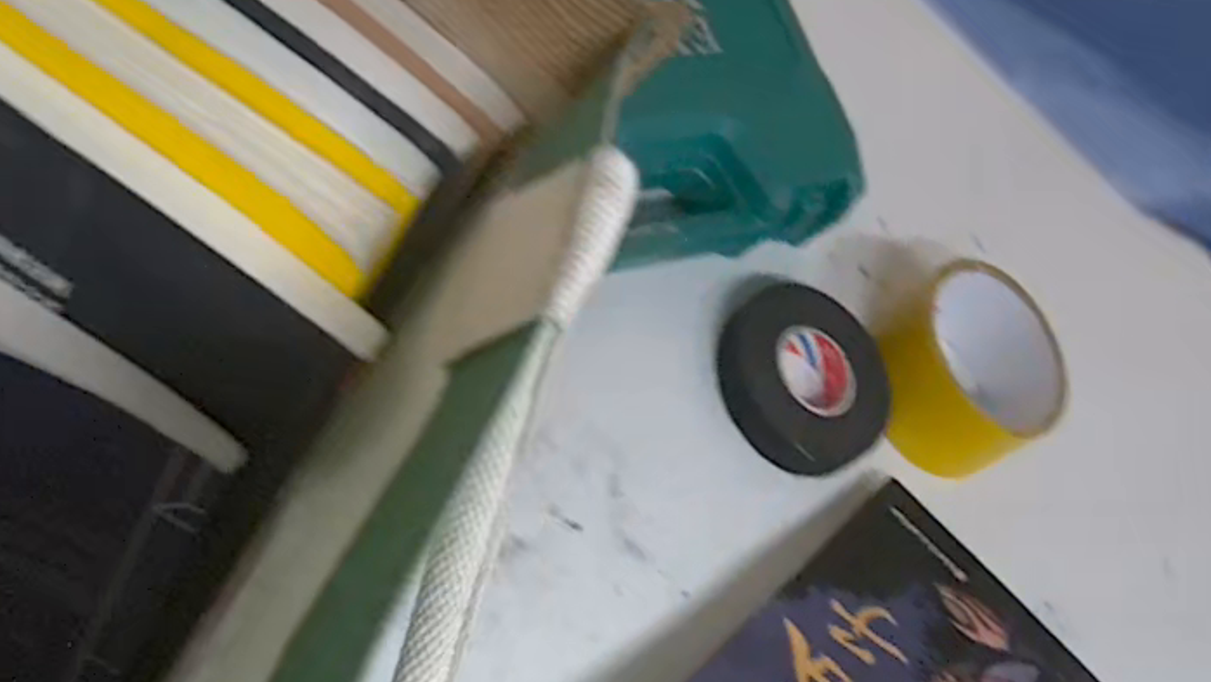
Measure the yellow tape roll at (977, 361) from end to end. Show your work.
Physical size ≈ 7.7 cm
Endpoints: (923, 300), (1009, 452)
Size in the image = √((1009 - 923)² + (452 - 300)²) = 175 px
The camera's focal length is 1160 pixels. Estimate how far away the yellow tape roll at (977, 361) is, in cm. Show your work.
Distance = focal length · physical size / size in the image = 1160 · 7.7 / 175 = 51.0 cm
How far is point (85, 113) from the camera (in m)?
0.218
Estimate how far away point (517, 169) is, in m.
0.251
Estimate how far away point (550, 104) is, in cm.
26.2
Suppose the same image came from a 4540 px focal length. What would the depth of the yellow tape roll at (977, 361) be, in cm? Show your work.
Distance = focal length · physical size / size in the image = 4540 · 7.7 / 175 = 199.8 cm
